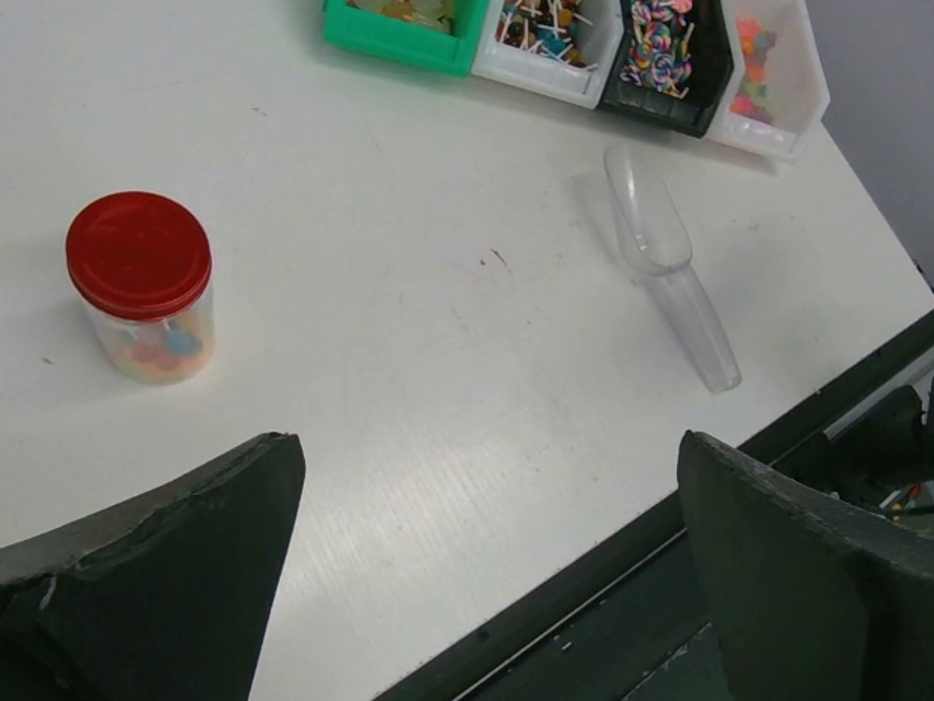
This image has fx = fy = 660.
Fingertips to the red lid: how far (centimeters)? Just the number. 24.7
